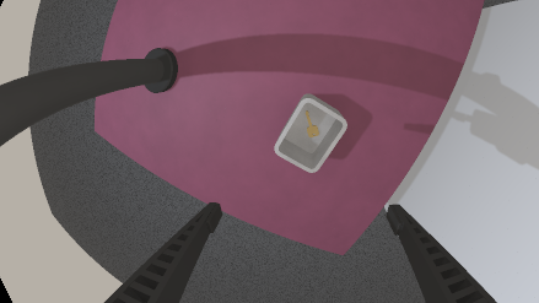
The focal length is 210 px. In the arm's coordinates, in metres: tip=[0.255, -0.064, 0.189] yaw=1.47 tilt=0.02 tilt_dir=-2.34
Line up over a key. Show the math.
Key: at (311, 126)
Where the gripper would land: (307, 119)
Gap right in the picture: about 0.005 m
Gap up in the picture: about -0.014 m
Picture right, in the arm's axes = (cos(yaw), sin(yaw)) = (cos(1.47), sin(1.47)) = (0.101, 0.995)
Picture up, in the arm's axes = (-sin(yaw), cos(yaw)) = (-0.995, 0.101)
Move = gap right * picture right + gap up * picture up = 0.005 * (0.101, 0.995) + (-0.014) * (-0.995, 0.101) = (0.014, 0.004) m
Target = tip + move = (0.255, -0.064) + (0.014, 0.004) = (0.269, -0.060) m
Distance to move = sqrt(0.014^2 + 0.004^2) = 0.015 m
Lined up before the move (within 0.02 m)? 0.015 < 0.02, so yes
